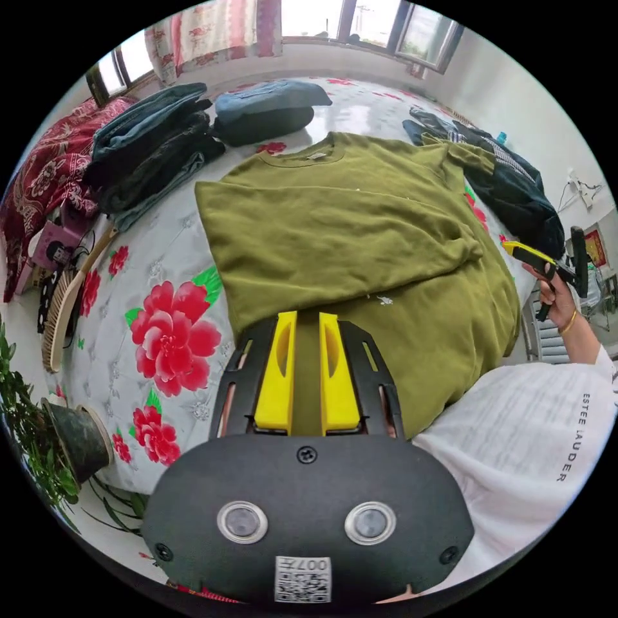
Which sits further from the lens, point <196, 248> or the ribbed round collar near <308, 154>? The ribbed round collar near <308, 154> is further away.
